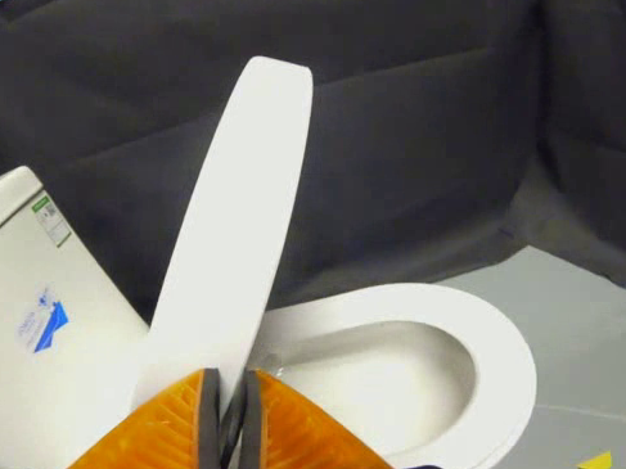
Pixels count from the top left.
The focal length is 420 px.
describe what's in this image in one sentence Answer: An orange-fingered gripper is at a white toilet with its lid partly raised, in front of dark fabric on a light grey floor.
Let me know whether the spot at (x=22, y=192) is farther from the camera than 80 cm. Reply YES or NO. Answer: NO
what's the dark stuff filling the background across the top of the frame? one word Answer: Fabric
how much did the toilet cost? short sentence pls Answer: Can't tell the toilet's price from the photo.
